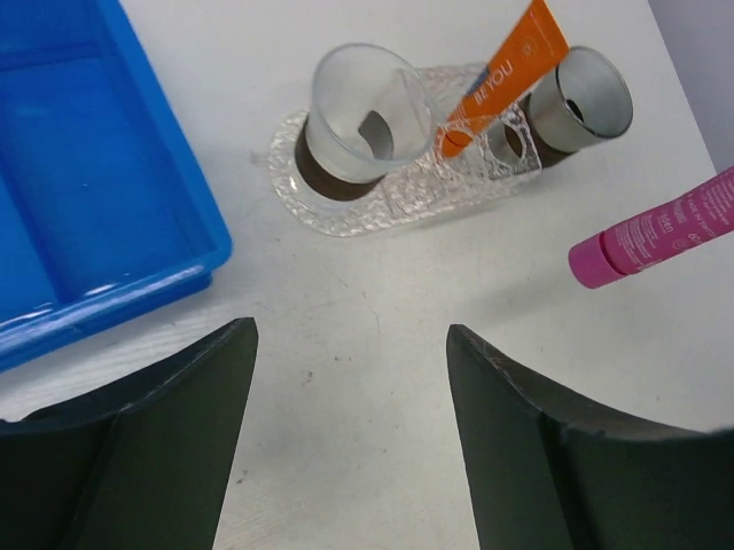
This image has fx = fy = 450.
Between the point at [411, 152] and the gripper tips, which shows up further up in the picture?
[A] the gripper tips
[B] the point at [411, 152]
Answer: B
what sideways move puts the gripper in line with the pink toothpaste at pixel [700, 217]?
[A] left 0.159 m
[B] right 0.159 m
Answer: B
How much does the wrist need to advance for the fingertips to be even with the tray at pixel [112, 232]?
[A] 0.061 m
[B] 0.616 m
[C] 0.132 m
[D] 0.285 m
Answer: C
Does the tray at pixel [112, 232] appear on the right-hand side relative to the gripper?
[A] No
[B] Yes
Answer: A
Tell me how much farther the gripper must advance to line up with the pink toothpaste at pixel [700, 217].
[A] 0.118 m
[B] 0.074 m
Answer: B
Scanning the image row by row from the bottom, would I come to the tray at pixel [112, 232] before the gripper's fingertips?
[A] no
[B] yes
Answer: A
